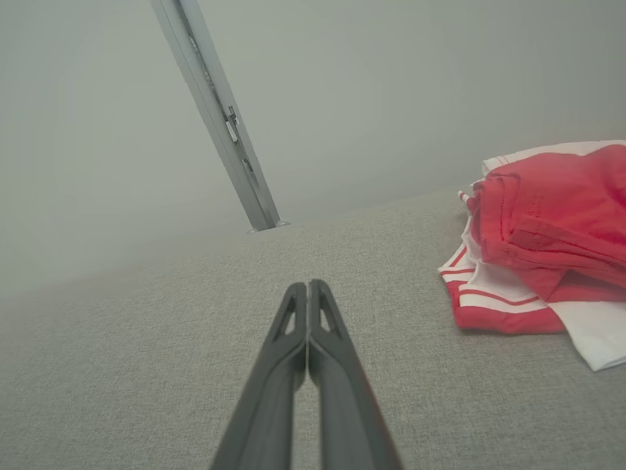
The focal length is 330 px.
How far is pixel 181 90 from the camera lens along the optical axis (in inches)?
23.49

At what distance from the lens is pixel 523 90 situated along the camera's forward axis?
21.41 inches

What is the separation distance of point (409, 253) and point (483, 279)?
78 millimetres

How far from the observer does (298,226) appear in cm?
41.1

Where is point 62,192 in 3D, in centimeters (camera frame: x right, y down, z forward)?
(-58.8, -10.1, 73.2)

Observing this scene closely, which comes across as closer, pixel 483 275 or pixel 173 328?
pixel 483 275

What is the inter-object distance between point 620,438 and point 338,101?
1.852 feet

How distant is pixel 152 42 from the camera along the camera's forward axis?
556 millimetres

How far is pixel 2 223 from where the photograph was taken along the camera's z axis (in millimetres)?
794

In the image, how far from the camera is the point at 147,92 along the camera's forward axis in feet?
1.972

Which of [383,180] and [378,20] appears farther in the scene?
[383,180]

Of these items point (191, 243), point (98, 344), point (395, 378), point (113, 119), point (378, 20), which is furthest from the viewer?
point (191, 243)

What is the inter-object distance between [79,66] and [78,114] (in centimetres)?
9.4

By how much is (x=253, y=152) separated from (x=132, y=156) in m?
0.263

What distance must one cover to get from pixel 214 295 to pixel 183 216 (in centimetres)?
48.2

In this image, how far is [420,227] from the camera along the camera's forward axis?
0.320 m

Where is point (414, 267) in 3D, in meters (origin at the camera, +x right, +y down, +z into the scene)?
(0.084, 0.027, 0.272)

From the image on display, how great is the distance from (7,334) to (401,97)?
0.700 metres

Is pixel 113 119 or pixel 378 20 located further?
pixel 113 119

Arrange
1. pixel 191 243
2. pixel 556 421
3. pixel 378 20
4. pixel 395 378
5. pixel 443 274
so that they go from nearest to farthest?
pixel 556 421, pixel 395 378, pixel 443 274, pixel 378 20, pixel 191 243

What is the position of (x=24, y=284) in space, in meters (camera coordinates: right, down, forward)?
(-0.860, 0.148, 0.919)

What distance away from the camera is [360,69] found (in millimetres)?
555

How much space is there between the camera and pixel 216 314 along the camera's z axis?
0.966ft
